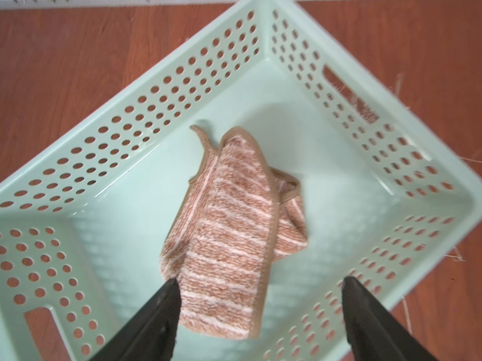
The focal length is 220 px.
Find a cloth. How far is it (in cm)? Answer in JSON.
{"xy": [238, 225], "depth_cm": 19.9}
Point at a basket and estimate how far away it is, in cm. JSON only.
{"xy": [65, 232], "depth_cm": 24.8}
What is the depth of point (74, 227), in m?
0.258
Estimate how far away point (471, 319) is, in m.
0.206
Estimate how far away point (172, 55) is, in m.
0.207
